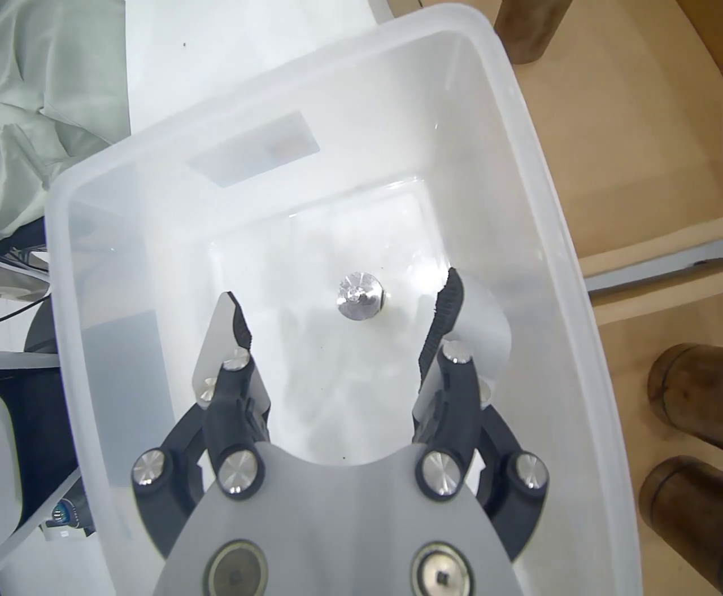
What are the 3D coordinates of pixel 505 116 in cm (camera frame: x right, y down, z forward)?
(4.6, -5.2, 7.9)

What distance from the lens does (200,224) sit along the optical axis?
0.19 m

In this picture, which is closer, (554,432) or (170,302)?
(554,432)

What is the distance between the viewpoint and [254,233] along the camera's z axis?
0.20 metres

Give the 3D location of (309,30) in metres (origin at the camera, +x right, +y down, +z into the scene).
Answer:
(-0.036, -0.204, 0.204)

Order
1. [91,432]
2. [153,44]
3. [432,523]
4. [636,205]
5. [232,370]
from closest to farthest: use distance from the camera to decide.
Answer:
[432,523] < [232,370] < [91,432] < [636,205] < [153,44]

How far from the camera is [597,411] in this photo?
0.07 meters

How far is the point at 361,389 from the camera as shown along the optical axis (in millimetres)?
179

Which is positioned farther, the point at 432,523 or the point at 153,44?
the point at 153,44

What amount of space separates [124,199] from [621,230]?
28.1cm

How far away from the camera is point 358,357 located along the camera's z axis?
0.591ft

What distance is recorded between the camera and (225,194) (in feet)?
0.52

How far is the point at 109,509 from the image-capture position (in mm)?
103

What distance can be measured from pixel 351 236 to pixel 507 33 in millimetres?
159

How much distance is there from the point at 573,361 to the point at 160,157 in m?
0.17

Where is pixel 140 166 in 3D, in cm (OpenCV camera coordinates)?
(-9.7, -5.4, 11.7)

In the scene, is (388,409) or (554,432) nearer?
(554,432)

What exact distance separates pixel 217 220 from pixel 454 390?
0.605ft

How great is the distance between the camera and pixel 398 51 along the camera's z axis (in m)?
0.09

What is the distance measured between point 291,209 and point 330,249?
0.138 ft

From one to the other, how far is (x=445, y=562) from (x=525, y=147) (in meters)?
0.10

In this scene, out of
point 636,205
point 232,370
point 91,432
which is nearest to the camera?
point 232,370

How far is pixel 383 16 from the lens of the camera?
0.632ft
